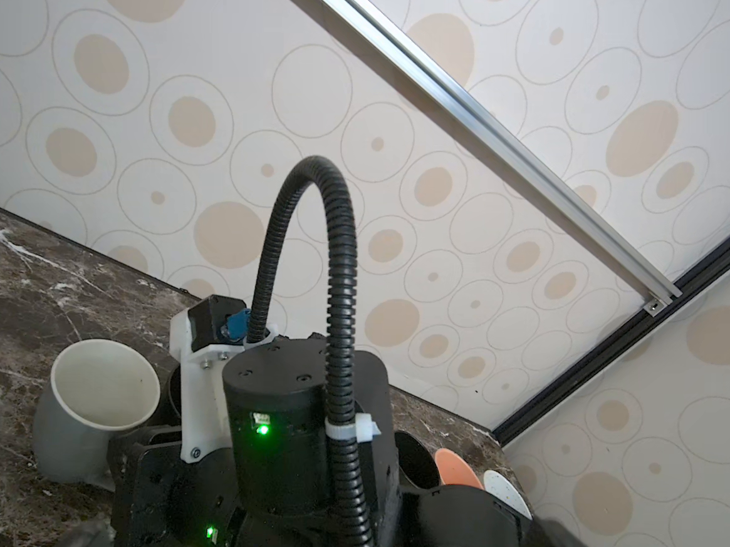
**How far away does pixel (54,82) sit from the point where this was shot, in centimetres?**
47.7 centimetres, roughly.

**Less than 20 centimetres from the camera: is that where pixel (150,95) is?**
no

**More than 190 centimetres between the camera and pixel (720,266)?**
no

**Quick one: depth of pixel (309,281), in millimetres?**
Depth: 704 millimetres.

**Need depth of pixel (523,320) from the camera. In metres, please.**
Roughly 0.854 metres from the viewpoint.

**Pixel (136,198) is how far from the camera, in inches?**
Somewhere near 22.3 inches.

